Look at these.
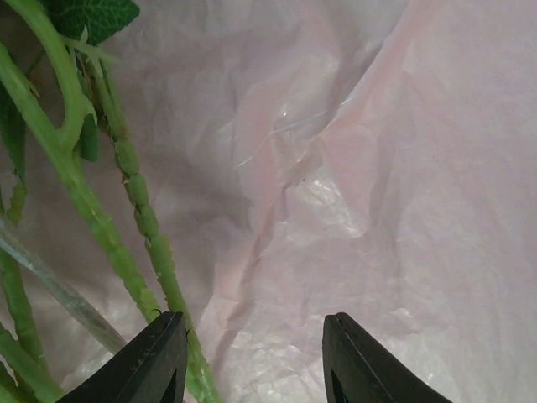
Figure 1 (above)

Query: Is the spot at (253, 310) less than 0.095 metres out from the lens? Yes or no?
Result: no
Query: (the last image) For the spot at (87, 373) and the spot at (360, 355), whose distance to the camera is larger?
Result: I'd go with the spot at (87, 373).
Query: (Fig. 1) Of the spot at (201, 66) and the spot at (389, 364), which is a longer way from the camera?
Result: The spot at (201, 66), it's more distant.
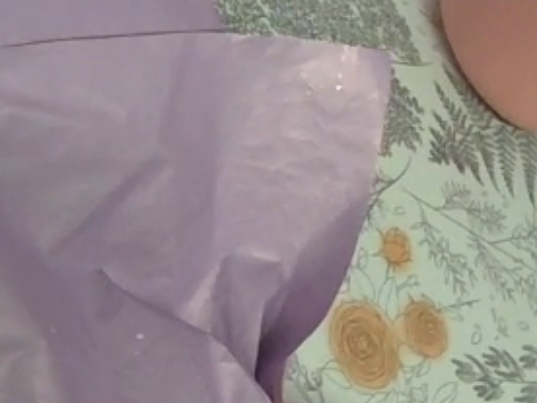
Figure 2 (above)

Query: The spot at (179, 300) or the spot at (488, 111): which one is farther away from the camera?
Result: The spot at (488, 111) sits farther back.
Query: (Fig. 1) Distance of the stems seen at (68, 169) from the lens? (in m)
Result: Depth: 0.080 metres.
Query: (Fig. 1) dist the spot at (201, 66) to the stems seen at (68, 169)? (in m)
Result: roughly 0.063 metres
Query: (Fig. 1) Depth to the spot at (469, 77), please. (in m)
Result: About 0.162 metres from the camera.
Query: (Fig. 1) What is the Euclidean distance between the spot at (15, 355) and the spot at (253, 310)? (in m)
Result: Roughly 0.075 metres in a straight line.
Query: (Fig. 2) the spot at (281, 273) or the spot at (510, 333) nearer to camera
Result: The nearer one is the spot at (281, 273).
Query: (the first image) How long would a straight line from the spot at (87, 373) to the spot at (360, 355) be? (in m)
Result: Around 0.098 metres.
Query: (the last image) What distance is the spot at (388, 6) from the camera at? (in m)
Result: 0.468 metres from the camera.
